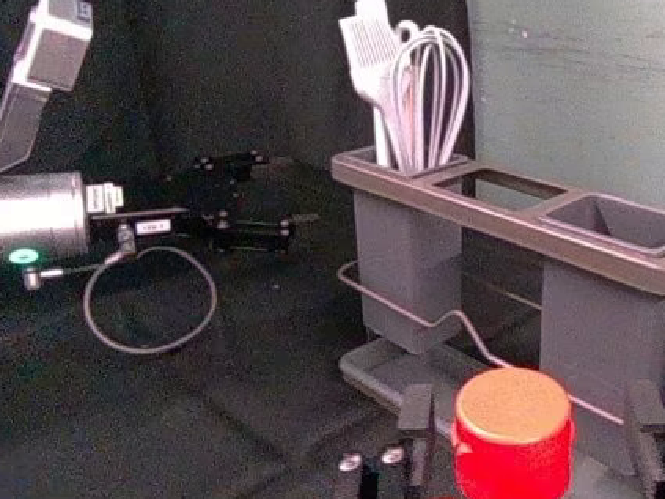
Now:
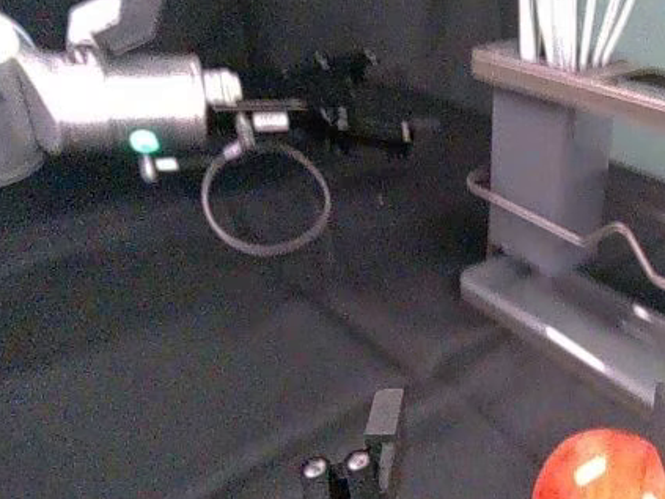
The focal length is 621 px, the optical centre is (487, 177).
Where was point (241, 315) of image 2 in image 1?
[125, 416]
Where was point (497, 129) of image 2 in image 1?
[359, 226]
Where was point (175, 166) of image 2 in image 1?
[60, 273]
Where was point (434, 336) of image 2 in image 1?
[312, 421]
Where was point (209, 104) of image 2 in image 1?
[90, 216]
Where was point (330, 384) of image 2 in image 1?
[206, 478]
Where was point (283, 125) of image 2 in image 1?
[166, 229]
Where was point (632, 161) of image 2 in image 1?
hidden
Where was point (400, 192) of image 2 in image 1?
[295, 278]
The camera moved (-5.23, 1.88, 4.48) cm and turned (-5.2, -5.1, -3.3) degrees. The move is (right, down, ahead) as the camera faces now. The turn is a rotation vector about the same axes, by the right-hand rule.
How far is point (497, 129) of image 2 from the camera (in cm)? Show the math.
Same point in image 1: (359, 226)
Lens distortion: small
With the camera's turn undone = (359, 226) rotated by (5.2, 5.1, 3.3) degrees = (415, 163)
Disparity in x = 415 - 497 = -82 px
Pixels from centre = 415 - 487 = -72 px
Depth = (focal length × move right - pixels from centre × move ahead) / disparity = (621 × (-5.23) - (-72) × 4.48) / (-82) = (-3247.83 - (-322.56)) / (-82) = -2925.27 / (-82) = 35.7 cm
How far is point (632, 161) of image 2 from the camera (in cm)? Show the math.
Same point in image 1: hidden, so can't triangulate
Estimated depth ≈ 99.1 cm
